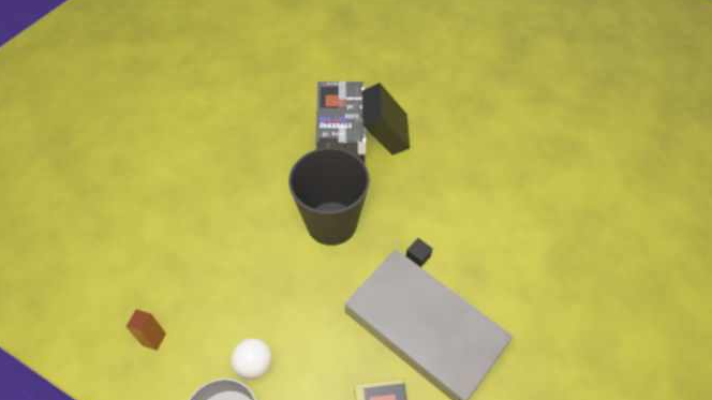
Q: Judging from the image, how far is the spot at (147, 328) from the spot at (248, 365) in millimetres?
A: 106
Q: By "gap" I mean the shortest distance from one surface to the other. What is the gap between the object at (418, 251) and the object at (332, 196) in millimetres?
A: 65
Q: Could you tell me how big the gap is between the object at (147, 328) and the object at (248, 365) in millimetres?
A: 82
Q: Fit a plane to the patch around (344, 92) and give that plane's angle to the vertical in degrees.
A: 90
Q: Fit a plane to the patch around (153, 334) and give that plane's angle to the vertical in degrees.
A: 0
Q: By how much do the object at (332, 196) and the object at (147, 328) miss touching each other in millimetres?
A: 180
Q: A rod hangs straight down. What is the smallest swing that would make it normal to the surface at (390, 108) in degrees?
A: 57
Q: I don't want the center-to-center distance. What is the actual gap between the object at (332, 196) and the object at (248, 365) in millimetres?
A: 133
